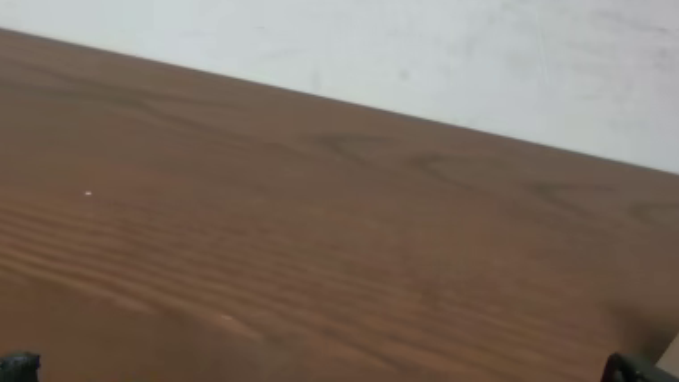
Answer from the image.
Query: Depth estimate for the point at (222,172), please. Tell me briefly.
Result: Roughly 46.0 cm from the viewpoint.
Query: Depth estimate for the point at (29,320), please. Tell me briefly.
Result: Roughly 30.0 cm from the viewpoint.
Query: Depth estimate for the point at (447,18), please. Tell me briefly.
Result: Roughly 55.9 cm from the viewpoint.
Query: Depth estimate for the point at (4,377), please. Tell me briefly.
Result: Roughly 8.4 cm from the viewpoint.
